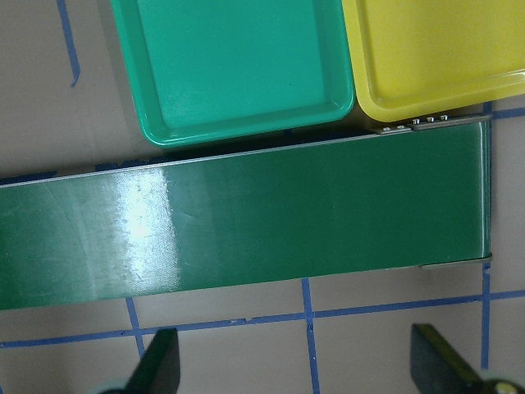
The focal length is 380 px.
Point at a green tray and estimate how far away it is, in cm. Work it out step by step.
Location: (225, 69)
Opposite edges: (128, 75), (346, 42)
Apparent span = √((346 - 128)² + (75 - 42)²) = 220 px
Physical span ≈ 24.8 cm
Depth = focal length × physical span / apparent span = 380 × 24.8 / 220 = 42.8 cm
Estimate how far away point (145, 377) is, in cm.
11.1
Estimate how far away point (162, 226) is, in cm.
43.0
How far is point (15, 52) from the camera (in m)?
0.456
